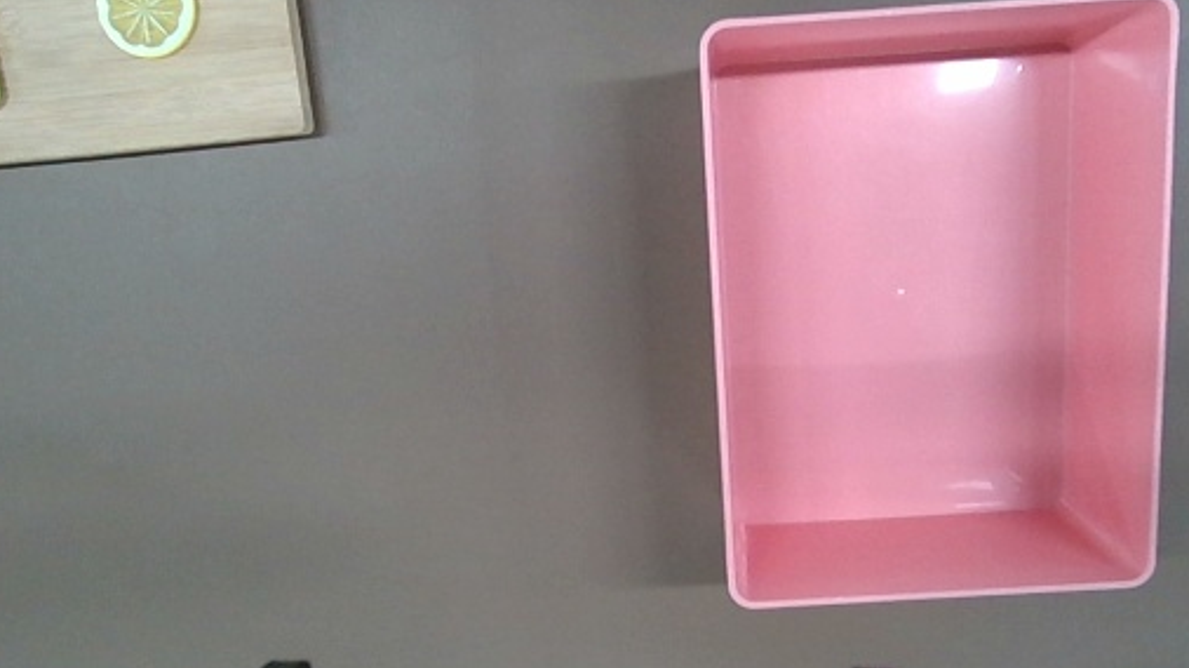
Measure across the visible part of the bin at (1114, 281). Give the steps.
Real span ≈ 25.9 cm
Opposite edges: (715, 313), (1165, 288)
Span in the image = √((1165 - 715)² + (313 - 288)²) = 451 px
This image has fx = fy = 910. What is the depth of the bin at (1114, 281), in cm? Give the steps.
Distance = focal length · real span / span in the image = 910 · 25.9 / 451 = 52.3 cm
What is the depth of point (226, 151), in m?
0.58
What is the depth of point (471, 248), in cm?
58.8
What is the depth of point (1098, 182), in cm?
54.0
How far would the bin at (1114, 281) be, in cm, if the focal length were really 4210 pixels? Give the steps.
Distance = focal length · real span / span in the image = 4210 · 25.9 / 451 = 241.8 cm
